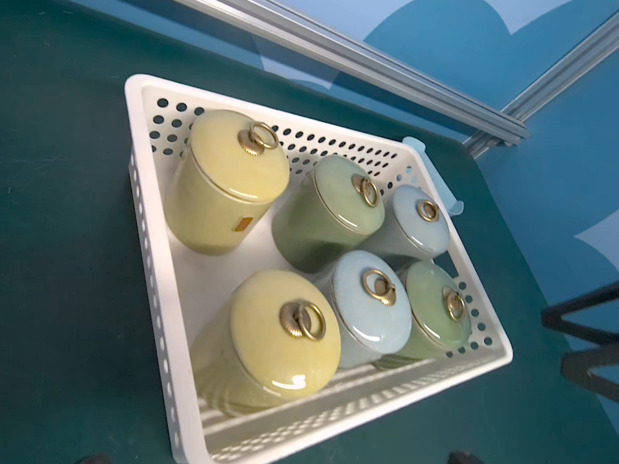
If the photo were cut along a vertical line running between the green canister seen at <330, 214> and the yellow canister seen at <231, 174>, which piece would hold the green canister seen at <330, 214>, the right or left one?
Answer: Right
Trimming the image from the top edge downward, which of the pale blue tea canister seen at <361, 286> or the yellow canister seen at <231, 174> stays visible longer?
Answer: The pale blue tea canister
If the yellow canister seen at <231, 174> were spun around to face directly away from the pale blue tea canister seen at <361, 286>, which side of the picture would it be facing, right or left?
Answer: Left
